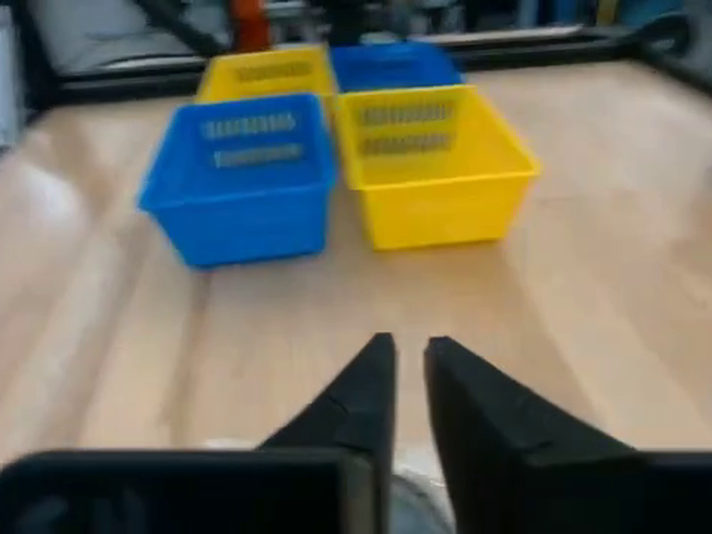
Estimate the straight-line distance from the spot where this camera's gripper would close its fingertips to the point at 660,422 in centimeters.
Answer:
16.5

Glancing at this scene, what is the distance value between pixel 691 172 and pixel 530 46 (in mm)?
315

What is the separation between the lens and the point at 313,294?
0.28 metres

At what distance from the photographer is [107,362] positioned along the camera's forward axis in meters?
0.25

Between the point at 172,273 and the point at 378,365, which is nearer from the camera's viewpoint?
the point at 378,365

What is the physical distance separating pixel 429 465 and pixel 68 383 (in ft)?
0.60

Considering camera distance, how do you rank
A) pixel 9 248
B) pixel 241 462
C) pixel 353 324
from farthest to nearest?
pixel 9 248, pixel 353 324, pixel 241 462

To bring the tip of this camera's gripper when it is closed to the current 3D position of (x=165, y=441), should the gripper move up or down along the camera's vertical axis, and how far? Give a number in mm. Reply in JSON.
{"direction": "down", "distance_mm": 59}

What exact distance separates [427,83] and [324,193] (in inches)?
9.96

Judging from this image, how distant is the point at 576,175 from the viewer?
0.38m

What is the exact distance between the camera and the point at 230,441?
0.21m

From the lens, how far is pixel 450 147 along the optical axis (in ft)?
1.32

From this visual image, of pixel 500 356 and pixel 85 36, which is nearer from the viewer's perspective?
pixel 500 356

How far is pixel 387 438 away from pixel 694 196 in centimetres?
38.1

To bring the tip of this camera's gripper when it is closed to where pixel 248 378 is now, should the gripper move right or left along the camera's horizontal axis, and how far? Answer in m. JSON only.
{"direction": "left", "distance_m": 0.065}

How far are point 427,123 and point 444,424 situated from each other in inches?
13.45

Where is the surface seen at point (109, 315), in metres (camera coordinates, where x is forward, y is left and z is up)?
(0.281, 0.144, -0.028)

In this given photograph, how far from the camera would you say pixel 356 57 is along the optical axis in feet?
1.71

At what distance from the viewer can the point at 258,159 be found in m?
0.40

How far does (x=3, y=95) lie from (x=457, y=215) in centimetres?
48.6

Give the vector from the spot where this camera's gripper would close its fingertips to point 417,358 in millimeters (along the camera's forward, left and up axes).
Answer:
(135, -20, -27)

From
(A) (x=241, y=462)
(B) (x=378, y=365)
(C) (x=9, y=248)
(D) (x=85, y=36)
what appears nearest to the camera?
(A) (x=241, y=462)

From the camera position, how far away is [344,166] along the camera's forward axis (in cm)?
40.9

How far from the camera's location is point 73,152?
46.8cm

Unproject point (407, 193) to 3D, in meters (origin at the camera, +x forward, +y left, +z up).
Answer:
(0.270, -0.029, 0.041)

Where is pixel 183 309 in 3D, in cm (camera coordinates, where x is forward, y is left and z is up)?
(28.1, 10.1, -2.5)
